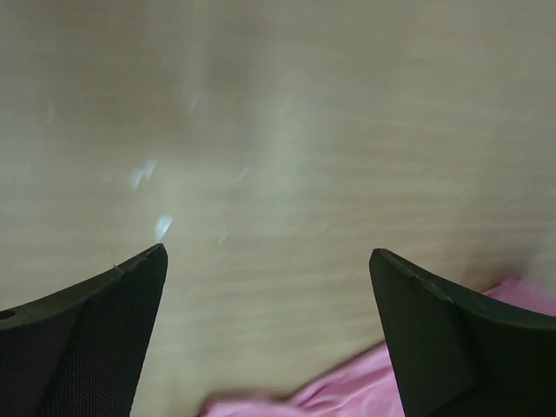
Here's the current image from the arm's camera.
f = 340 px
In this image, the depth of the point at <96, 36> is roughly 7.9 in.
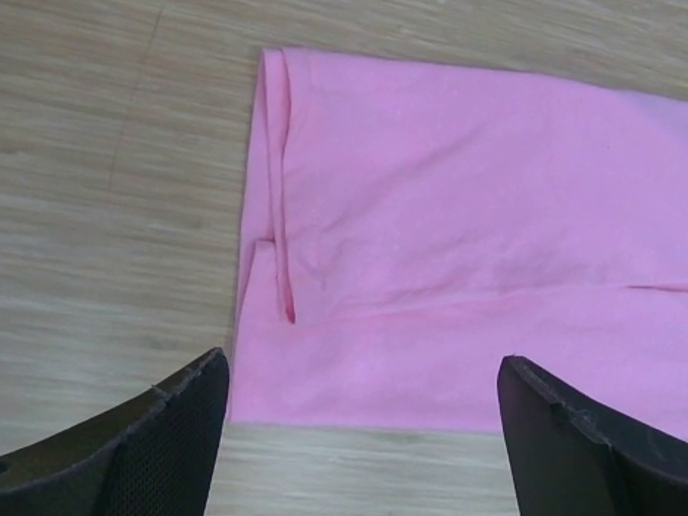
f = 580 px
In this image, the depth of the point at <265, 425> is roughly 12.9 in.
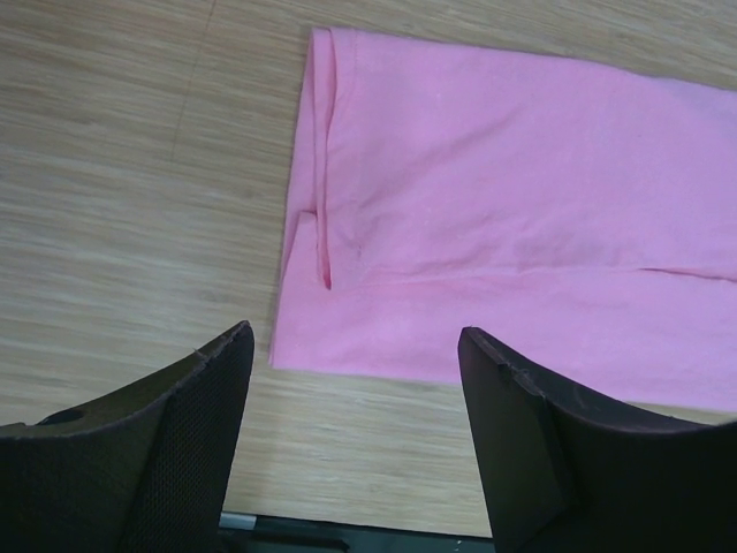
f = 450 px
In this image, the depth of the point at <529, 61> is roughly 11.1 in.
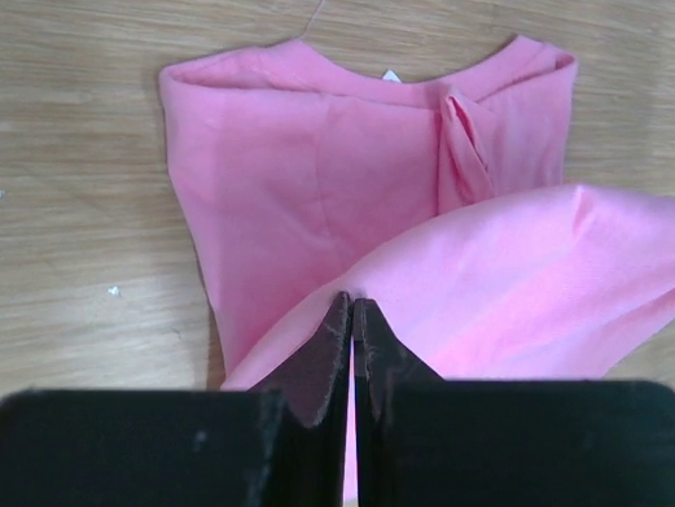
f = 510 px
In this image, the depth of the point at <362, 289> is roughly 6.3 in.
